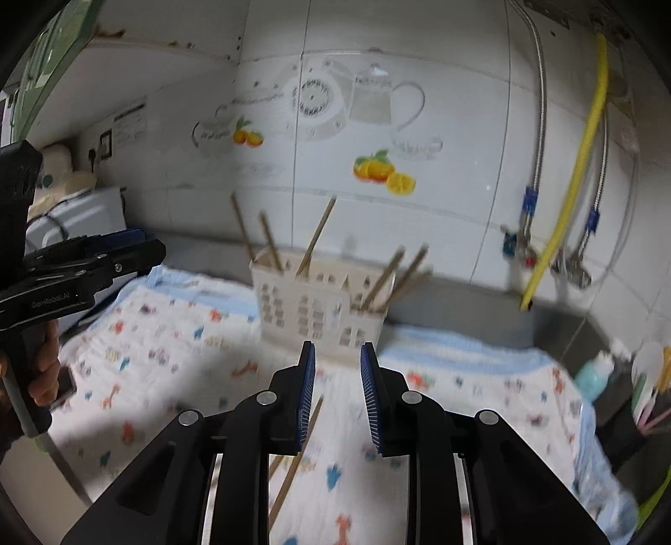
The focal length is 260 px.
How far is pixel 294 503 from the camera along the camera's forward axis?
202mm

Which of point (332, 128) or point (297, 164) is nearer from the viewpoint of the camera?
point (332, 128)

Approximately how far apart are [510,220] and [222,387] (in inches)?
20.37

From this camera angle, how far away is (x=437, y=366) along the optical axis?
15.49 inches

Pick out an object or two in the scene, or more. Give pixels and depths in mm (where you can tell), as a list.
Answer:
- blue bottle (591, 373)
- yellow hose (578, 169)
- cream utensil holder (319, 306): 336 mm

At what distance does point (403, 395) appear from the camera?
7.8 centimetres

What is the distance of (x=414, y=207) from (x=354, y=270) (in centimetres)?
14.3

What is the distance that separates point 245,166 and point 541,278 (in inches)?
23.11

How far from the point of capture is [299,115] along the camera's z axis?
349mm

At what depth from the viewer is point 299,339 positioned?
1.255ft

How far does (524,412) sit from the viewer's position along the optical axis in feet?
0.966

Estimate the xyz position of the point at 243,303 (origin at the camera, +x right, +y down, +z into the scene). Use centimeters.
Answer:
(-18.1, 3.6, 48.6)

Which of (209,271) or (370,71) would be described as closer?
(370,71)

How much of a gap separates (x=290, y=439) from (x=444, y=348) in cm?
42.8

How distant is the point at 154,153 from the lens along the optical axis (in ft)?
1.427

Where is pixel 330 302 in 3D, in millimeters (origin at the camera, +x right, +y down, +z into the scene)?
(-6, 22, 327)

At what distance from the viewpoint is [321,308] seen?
33.7cm

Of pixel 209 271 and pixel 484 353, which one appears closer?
pixel 484 353
